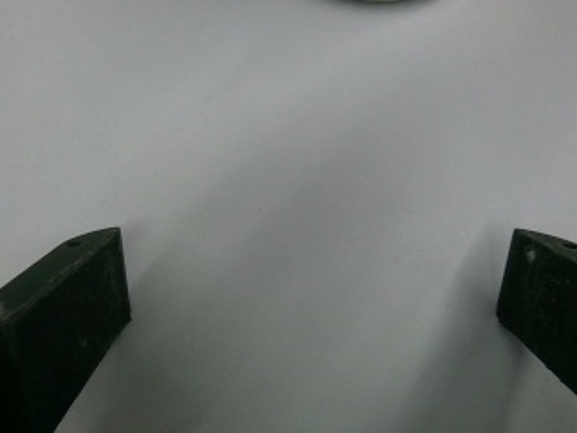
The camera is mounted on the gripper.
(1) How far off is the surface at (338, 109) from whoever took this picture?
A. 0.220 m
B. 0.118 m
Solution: B
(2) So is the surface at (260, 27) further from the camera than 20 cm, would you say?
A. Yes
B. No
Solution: B
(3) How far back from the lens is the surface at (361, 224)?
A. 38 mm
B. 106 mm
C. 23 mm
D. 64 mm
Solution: B
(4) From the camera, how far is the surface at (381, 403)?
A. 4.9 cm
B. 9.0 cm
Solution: B
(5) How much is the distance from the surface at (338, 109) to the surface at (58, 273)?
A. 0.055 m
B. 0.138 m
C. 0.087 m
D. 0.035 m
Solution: C
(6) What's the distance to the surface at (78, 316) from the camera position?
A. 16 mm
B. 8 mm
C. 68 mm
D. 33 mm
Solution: C
